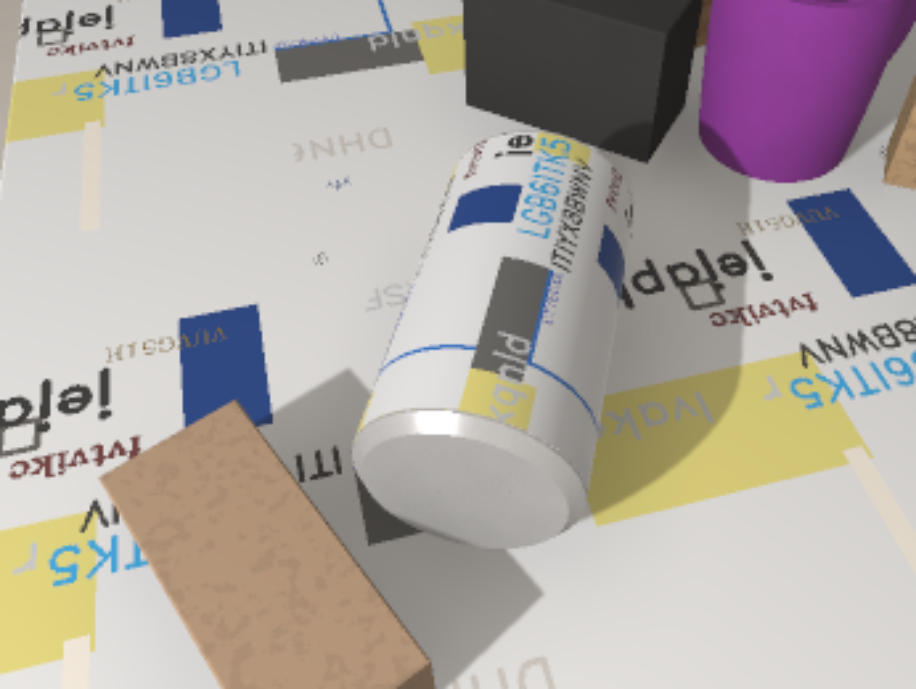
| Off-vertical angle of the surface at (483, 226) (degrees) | 72 |
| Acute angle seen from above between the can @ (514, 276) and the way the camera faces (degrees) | 16 |
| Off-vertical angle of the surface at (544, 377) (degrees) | 58 |
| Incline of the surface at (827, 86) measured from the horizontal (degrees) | 87 |
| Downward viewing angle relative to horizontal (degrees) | 51 |
